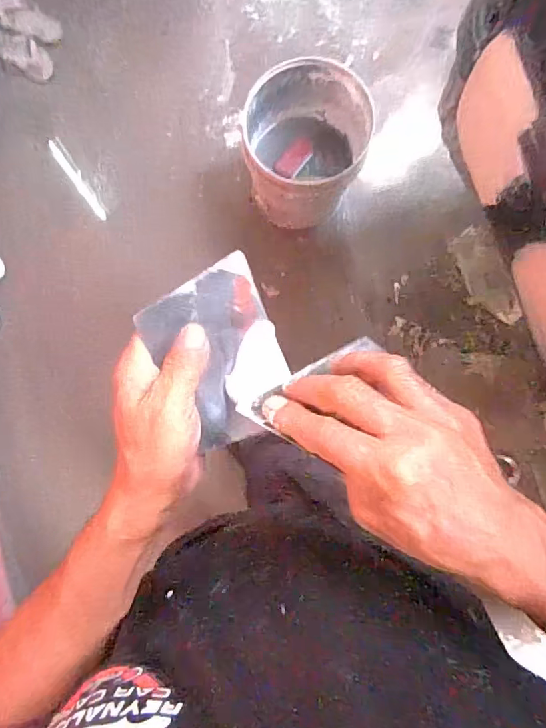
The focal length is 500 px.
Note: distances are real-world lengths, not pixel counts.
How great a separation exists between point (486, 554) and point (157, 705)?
0.19 meters

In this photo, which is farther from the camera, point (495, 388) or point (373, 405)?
point (495, 388)

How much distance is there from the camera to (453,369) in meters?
1.44

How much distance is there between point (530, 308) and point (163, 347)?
27.66 inches

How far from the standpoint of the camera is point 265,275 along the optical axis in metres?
1.50

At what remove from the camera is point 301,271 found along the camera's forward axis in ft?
4.85

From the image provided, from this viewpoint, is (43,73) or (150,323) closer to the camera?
(150,323)

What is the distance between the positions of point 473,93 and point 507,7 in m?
0.13

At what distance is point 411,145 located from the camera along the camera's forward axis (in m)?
1.52

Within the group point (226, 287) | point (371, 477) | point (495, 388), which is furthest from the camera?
point (495, 388)

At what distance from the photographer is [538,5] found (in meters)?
0.68

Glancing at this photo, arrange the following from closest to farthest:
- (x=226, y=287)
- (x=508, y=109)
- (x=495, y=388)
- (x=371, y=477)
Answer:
(x=371, y=477) < (x=226, y=287) < (x=508, y=109) < (x=495, y=388)

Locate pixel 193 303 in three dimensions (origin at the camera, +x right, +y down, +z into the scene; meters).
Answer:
(-0.056, -0.039, 0.337)

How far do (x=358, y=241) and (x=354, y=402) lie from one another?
125.6cm

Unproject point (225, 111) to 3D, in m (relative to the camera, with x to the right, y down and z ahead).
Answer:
(-0.150, -0.742, 1.510)

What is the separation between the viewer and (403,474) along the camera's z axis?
255 millimetres

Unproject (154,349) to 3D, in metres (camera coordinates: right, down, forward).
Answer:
(-0.079, -0.008, 0.324)

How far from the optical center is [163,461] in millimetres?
295

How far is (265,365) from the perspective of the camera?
1.176ft

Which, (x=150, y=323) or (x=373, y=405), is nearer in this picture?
(x=373, y=405)

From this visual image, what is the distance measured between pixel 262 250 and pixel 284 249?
69mm

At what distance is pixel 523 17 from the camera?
2.306ft

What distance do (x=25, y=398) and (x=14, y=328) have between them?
0.22 m
